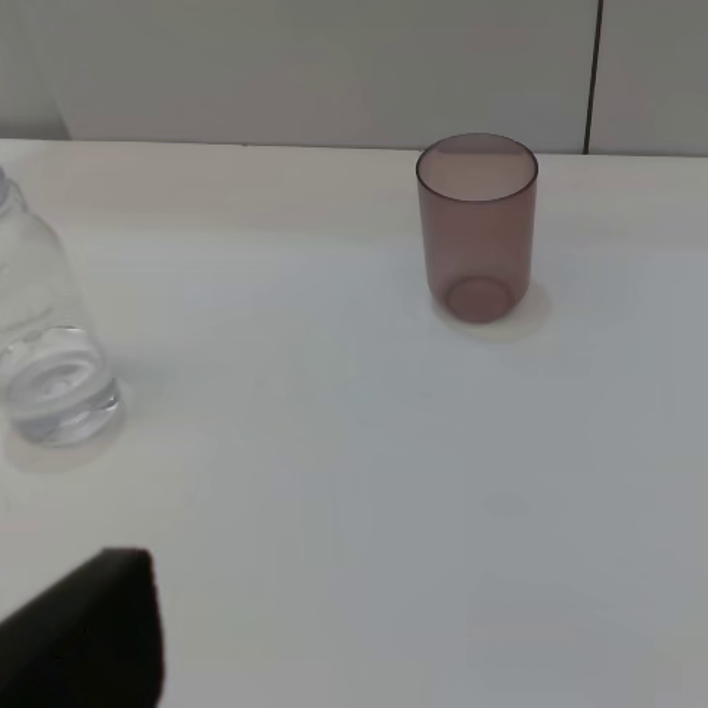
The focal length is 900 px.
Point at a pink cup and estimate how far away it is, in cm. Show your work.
Position in the image: (477, 224)
Endpoints: (476, 133), (476, 323)
Apparent size = 323 - 133 = 190 px
Physical size ≈ 11.5 cm
Depth = focal length × physical size / apparent size = 900 × 11.5 / 190 = 54.5 cm
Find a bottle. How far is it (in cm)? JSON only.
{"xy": [39, 339], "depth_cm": 45.1}
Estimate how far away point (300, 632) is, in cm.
41.2
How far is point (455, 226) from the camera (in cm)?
50.3
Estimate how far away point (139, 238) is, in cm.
61.5
